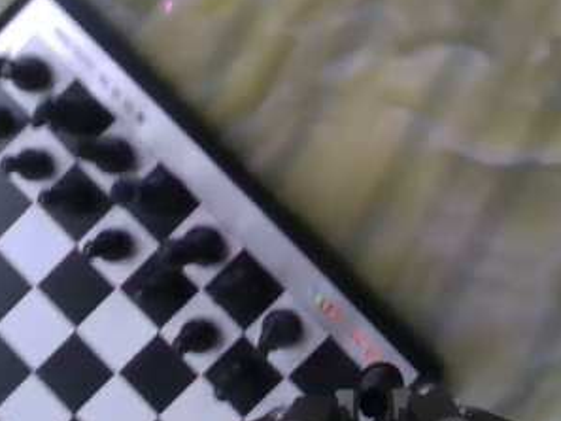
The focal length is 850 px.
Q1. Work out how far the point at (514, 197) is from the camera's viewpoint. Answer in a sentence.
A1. The camera is separated from the point at (514, 197) by 31 centimeters.

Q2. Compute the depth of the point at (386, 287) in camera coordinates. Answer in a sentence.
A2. From the lens, the point at (386, 287) is about 32 centimeters away.

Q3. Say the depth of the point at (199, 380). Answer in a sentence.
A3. The distance between the lens and the point at (199, 380) is 32 centimeters.

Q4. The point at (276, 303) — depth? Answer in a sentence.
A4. From where the picture was taken, the point at (276, 303) is about 31 centimeters away.

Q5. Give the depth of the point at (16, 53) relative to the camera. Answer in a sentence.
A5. The distance between the lens and the point at (16, 53) is 33 centimeters.

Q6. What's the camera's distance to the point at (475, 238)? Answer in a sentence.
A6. The depth of the point at (475, 238) is 31 centimeters.

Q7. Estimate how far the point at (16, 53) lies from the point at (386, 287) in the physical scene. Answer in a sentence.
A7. The 3D distance between the point at (386, 287) and the point at (16, 53) comes to 16 centimeters.

